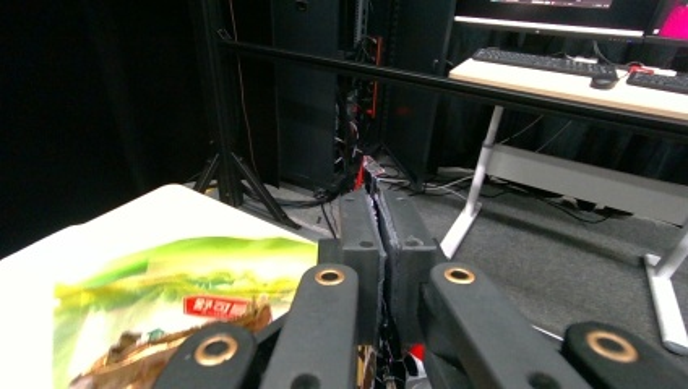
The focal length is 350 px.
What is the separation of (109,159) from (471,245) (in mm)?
1453

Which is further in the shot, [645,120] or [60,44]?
[60,44]

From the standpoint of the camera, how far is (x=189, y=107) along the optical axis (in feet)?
4.845

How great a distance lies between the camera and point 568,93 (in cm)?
91.6

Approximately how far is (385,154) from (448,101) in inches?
19.64

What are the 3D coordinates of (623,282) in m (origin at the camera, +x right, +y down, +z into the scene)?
(1.113, 0.352, 1.388)

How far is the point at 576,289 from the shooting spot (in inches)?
52.95

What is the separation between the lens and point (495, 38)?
5.069 feet

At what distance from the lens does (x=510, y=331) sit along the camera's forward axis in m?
0.055

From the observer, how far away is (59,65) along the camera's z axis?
1.000 metres

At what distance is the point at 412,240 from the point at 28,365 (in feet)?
1.290

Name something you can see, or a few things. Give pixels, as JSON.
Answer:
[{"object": "green pouch", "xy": [179, 299]}]

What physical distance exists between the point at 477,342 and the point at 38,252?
540 mm

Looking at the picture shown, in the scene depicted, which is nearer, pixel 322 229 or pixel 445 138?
pixel 322 229

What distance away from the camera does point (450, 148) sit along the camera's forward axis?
2015 mm

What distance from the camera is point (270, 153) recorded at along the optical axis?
158.1cm

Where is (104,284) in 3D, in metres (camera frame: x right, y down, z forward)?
(-0.106, 0.040, 0.156)

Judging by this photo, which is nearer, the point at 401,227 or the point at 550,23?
the point at 401,227
